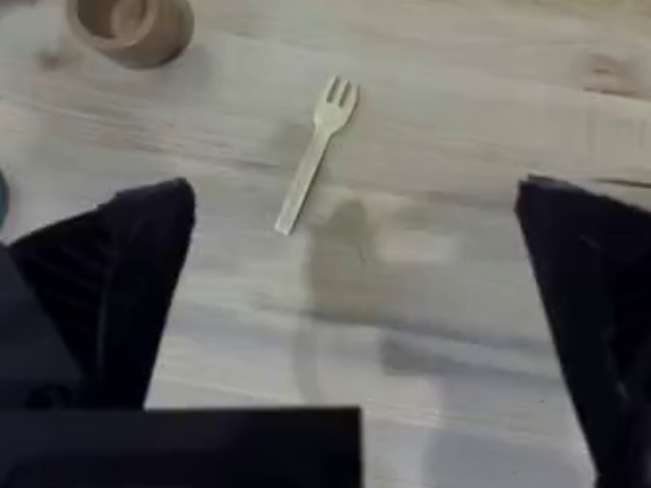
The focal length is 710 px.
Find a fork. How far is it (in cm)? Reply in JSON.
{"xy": [339, 98], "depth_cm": 48.3}
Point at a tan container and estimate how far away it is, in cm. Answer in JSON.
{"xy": [129, 12], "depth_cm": 47.1}
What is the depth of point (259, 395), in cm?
46.5
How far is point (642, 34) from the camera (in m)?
0.49
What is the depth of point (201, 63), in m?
0.49
